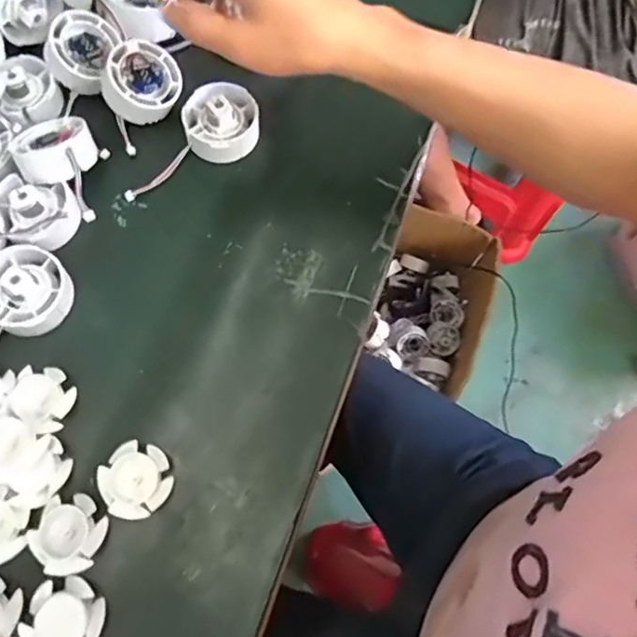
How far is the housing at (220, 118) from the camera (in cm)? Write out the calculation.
Edge pixels: (220, 82), (220, 165)
True size ≈ 6.1 cm
Size in the image = 165 − 82 = 83 px
Focal length ≈ 560 px
Depth = focal length × true size ÷ size in the image = 560 × 6.1 ÷ 83 = 41.2 cm
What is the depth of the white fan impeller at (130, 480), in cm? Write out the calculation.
Edge pixels: (135, 440), (135, 520)
True size ≈ 4.7 cm
Size in the image = 520 − 440 = 80 px
Depth = focal length × true size ÷ size in the image = 560 × 4.7 ÷ 80 = 32.9 cm
